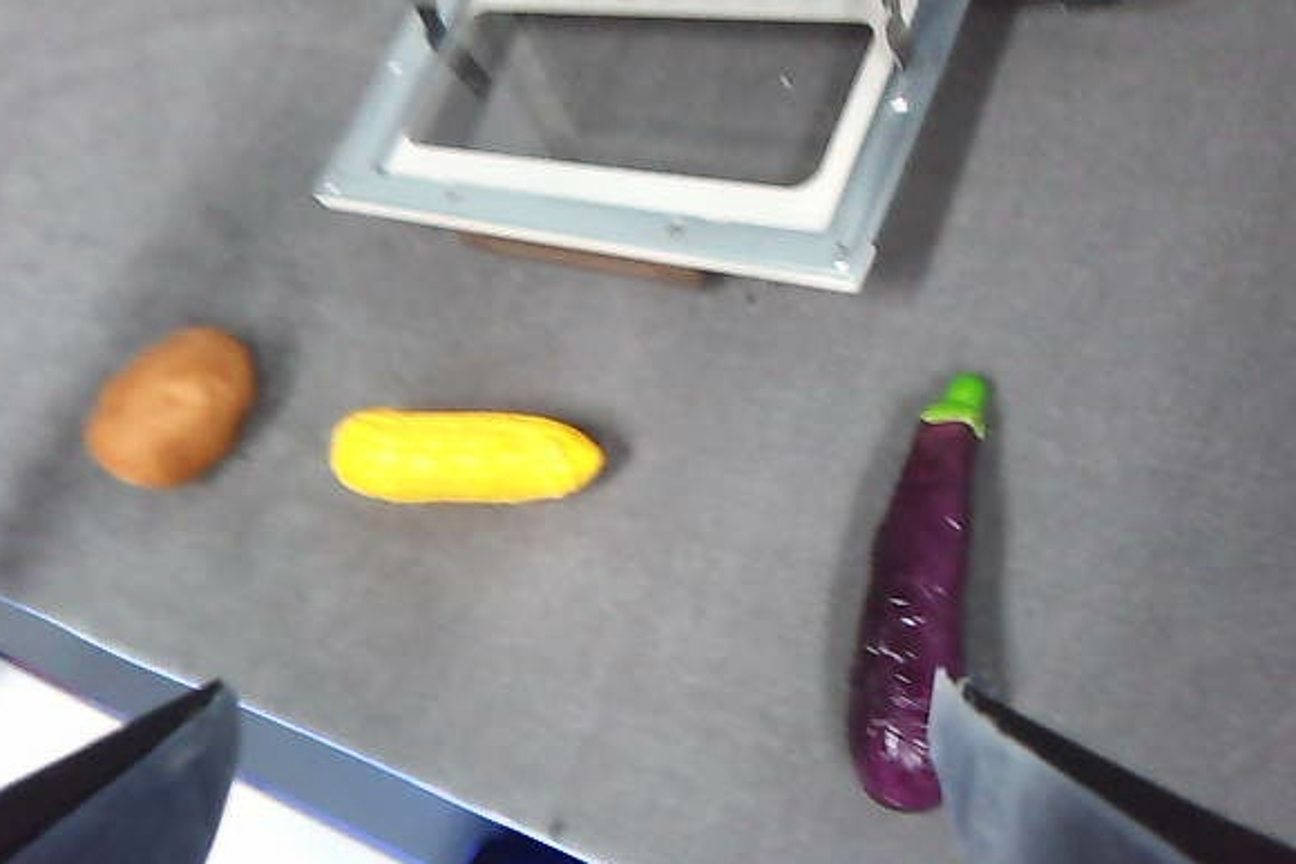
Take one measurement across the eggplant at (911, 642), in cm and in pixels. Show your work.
Actual size ~ 15.3 cm
Opposite edges: (885, 806), (949, 405)
Apparent size = sqrt((949 - 885)**2 + (806 - 405)**2) = 406 px
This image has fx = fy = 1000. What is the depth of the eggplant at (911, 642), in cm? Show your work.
Distance from the camera = focal length * actual size / apparent size = 1000 * 15.3 / 406 = 37.7 cm
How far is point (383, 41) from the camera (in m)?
0.598
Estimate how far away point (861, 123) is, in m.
0.415
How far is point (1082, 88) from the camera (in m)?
0.429
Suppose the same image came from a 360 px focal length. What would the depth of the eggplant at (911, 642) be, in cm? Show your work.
Distance from the camera = focal length * actual size / apparent size = 360 * 15.3 / 406 = 13.6 cm
